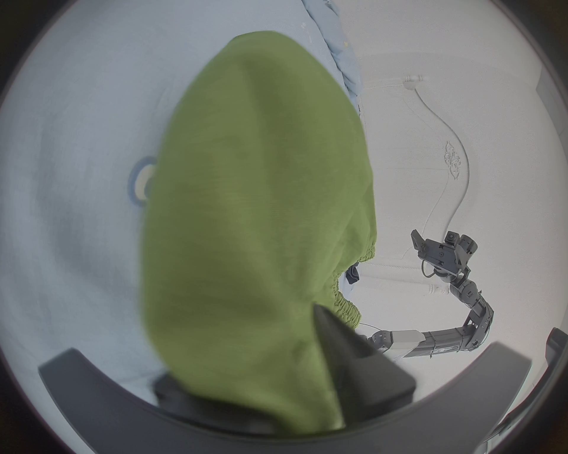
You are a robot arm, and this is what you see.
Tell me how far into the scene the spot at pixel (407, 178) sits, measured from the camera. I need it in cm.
67.4 cm
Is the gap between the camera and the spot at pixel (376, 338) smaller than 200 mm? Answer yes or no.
no
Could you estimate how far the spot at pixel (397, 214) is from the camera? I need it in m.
0.699 m
